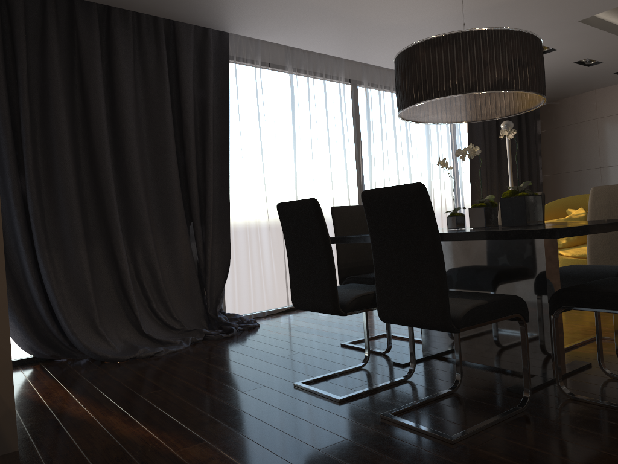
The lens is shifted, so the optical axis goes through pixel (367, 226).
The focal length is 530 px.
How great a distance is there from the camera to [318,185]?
5.64 m

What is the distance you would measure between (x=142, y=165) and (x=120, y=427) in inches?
93.7

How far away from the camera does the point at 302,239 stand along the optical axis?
2.61 meters

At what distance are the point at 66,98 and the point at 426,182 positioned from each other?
4301mm

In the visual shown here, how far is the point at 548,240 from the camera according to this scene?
102 inches

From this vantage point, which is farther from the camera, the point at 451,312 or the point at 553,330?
the point at 553,330

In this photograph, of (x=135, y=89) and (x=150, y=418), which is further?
(x=135, y=89)

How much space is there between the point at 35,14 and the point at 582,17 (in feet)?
14.2

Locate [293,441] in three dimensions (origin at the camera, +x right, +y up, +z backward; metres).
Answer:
(-0.29, -0.84, -2.06)

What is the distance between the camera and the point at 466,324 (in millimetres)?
2001

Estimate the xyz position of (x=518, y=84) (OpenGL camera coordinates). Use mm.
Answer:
(733, 689, -2570)

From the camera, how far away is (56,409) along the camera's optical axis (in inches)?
105

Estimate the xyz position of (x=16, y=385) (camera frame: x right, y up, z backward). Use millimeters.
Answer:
(-2116, -954, -3200)

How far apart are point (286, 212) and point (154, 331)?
6.57ft

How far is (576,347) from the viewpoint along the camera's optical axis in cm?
320

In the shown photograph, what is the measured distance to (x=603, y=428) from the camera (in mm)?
1995

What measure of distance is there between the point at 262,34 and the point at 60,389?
311cm

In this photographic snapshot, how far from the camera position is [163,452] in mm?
2043

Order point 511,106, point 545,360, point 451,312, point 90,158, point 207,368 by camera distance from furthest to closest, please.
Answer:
point 90,158 → point 207,368 → point 511,106 → point 545,360 → point 451,312

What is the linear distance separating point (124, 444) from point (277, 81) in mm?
3939

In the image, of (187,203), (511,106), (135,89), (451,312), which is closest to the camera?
(451,312)

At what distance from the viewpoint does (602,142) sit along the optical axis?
24.5 ft

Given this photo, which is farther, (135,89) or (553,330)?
(135,89)
